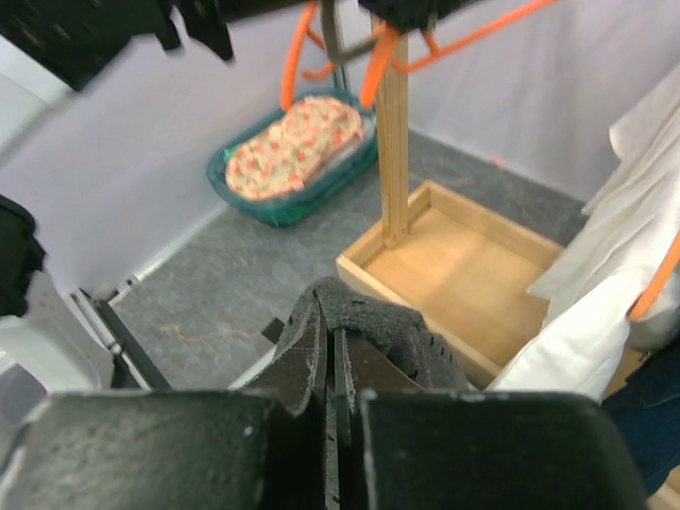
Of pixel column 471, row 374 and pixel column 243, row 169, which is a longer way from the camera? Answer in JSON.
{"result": "pixel column 243, row 169"}

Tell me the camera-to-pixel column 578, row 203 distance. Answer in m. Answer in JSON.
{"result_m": 0.733}

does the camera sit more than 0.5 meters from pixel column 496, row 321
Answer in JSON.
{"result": true}

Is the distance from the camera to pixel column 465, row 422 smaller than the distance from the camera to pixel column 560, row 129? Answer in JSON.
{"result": true}

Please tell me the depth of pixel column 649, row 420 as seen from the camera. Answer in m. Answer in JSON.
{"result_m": 0.280}

